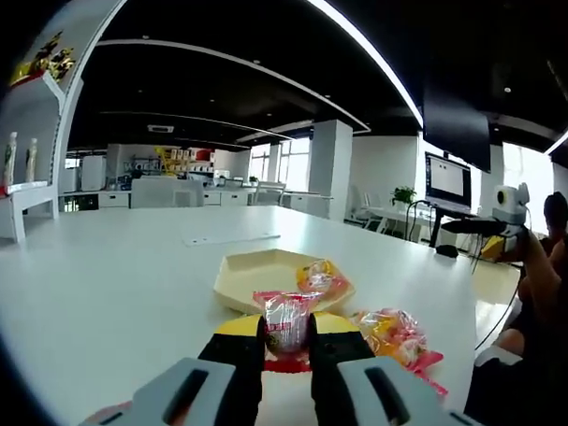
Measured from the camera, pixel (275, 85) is 299.7 centimetres away.
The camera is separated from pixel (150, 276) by 27.1 centimetres.
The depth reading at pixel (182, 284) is 27.1 centimetres.
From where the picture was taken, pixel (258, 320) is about 9.2 centimetres away.
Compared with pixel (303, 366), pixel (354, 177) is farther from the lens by 481.8 centimetres.
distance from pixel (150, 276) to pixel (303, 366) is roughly 31.1 centimetres
